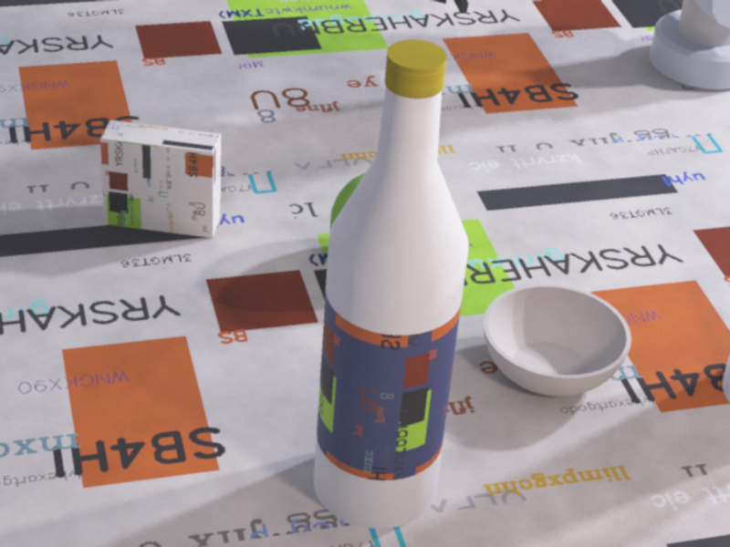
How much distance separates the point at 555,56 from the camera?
4.602ft

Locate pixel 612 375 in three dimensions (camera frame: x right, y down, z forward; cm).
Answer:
(16.2, 6.6, 101.6)

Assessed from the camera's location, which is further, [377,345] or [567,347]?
[567,347]

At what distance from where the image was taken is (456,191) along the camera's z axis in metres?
1.219

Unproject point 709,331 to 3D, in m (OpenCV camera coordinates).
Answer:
(0.243, 0.041, 1.100)

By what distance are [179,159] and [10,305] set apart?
0.157 m

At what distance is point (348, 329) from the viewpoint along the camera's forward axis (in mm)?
847

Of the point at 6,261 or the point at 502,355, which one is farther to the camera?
the point at 6,261

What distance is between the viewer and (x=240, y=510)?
3.061ft

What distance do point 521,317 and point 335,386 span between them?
0.758ft

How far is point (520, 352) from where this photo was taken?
1.061m

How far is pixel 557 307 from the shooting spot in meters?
1.074

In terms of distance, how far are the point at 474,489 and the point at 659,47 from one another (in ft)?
1.864

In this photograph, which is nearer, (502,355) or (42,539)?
(42,539)

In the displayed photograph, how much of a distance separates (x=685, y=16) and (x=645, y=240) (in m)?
0.279

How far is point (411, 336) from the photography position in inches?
33.06

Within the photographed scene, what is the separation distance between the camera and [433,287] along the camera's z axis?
0.824 metres
